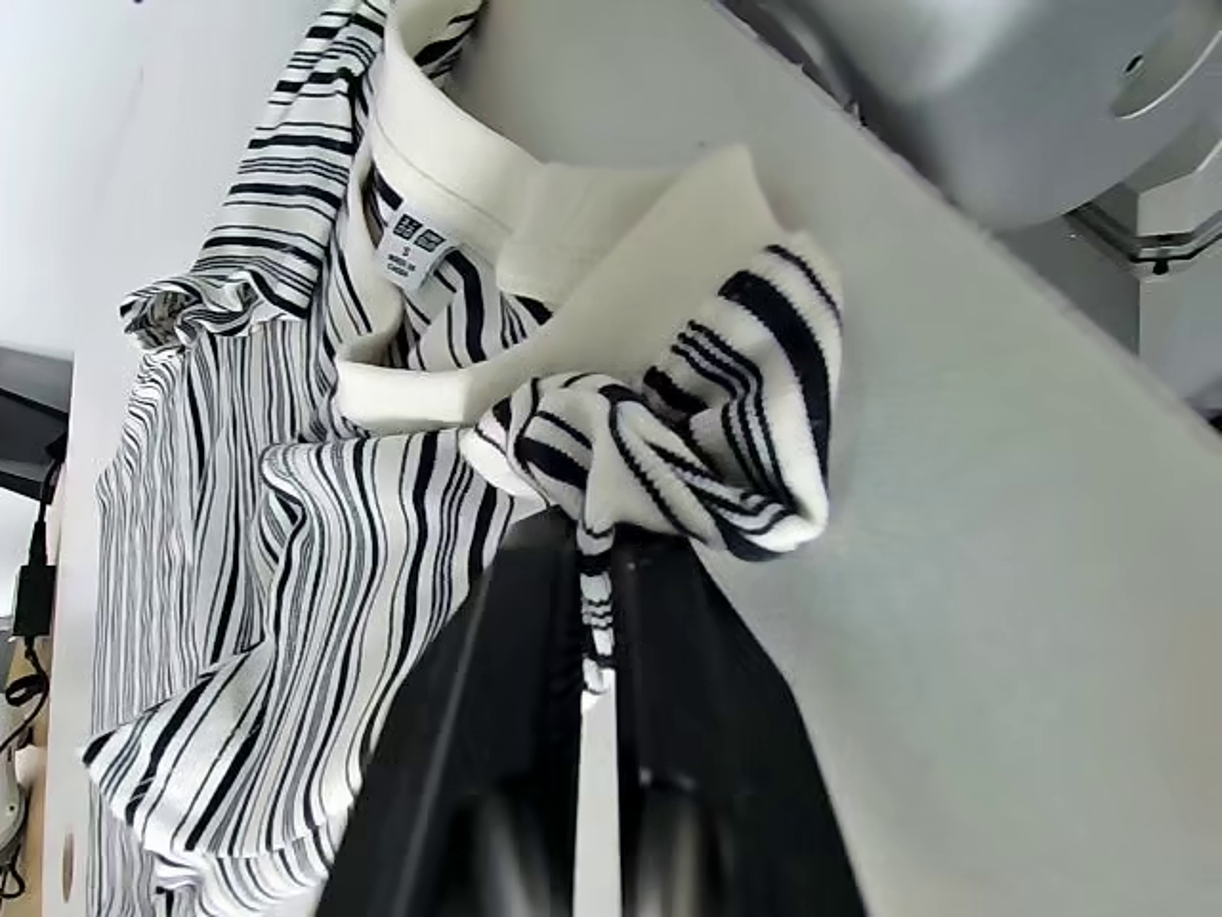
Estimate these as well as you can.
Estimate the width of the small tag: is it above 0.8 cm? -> yes
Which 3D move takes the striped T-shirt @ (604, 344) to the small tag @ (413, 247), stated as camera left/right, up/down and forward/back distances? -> 5.4 cm left, 4.0 cm up and 5.2 cm forward
